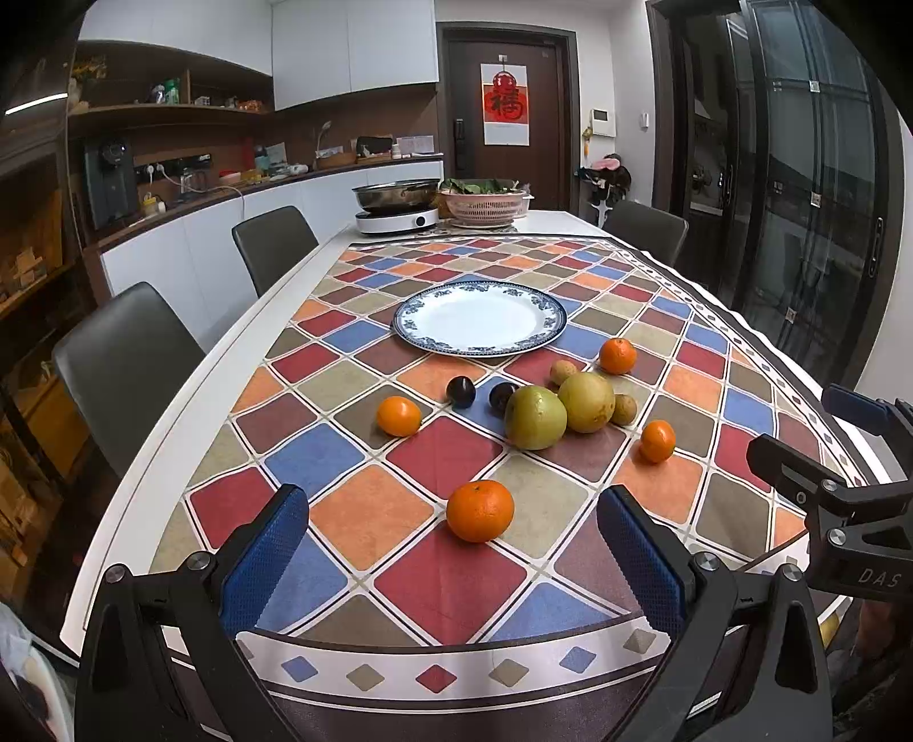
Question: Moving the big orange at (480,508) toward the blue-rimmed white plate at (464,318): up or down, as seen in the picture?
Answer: Up.

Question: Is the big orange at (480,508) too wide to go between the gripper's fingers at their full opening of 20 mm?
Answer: Yes.

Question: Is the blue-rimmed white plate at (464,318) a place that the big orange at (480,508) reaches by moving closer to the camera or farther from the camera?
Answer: Farther.

